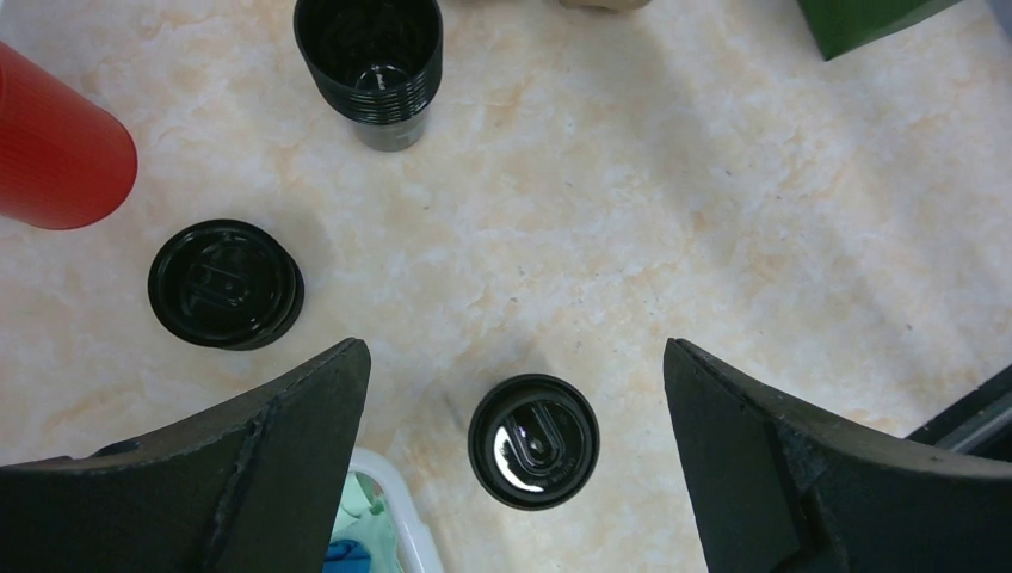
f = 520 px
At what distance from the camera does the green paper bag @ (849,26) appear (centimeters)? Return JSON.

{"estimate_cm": 48.8}

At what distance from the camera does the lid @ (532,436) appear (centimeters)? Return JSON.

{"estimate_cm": 33.5}

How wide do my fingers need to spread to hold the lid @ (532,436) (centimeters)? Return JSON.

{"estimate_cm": 8.4}

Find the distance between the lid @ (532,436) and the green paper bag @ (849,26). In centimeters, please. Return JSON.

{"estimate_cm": 48.8}

